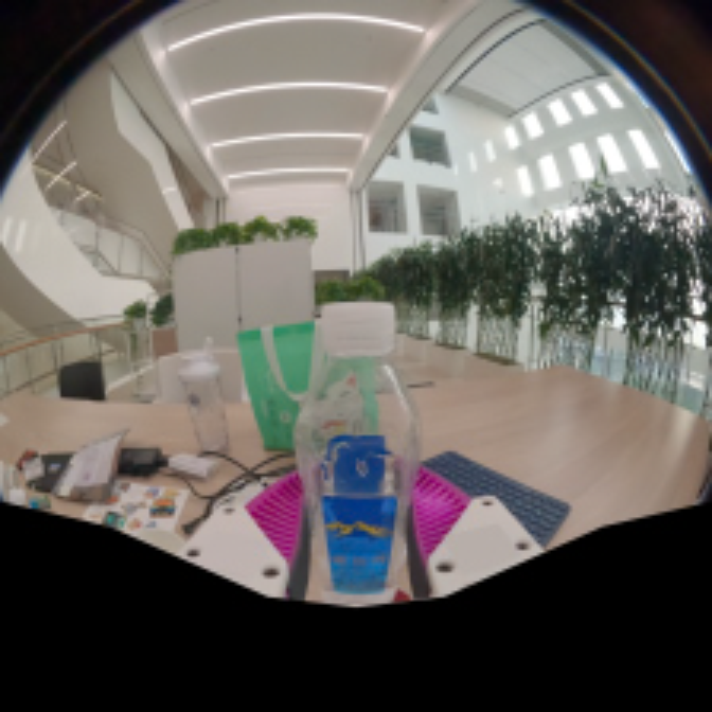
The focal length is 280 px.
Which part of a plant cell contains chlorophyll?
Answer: The chloroplasts
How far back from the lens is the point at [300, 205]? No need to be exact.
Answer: 24 feet.
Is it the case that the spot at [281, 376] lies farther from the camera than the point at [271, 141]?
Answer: No.
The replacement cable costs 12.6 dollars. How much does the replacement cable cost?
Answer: The replacement cable costs 12.6 dollars.
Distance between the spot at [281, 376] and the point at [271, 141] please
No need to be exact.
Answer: 25 feet.
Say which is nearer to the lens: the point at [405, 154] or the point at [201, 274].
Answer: The point at [201, 274].
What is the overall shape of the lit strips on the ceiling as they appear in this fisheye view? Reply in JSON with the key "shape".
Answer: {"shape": "curved"}
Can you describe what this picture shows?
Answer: A fisheye view from a gripper shows a clear plastic bottle with a white cap held over a wooden table, with assorted items behind it in a bright, white indoor space with plants.
